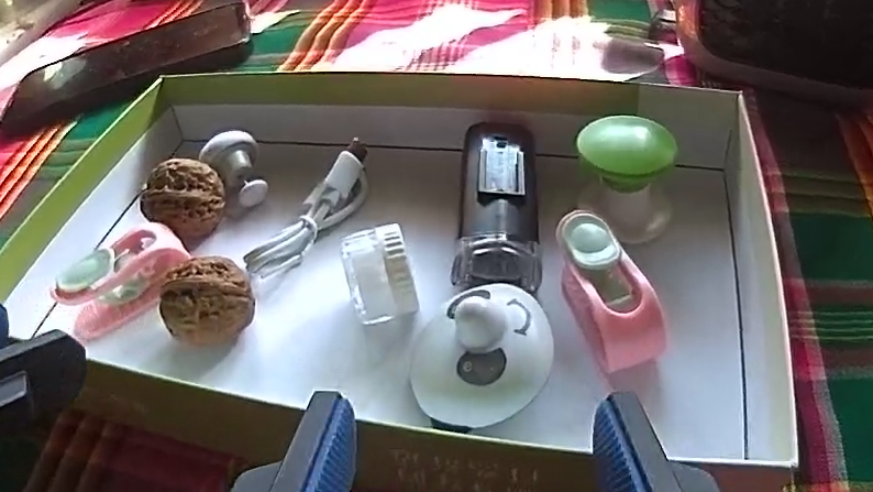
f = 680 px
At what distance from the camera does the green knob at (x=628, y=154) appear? 20.8 centimeters
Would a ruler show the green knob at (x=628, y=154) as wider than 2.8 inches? No
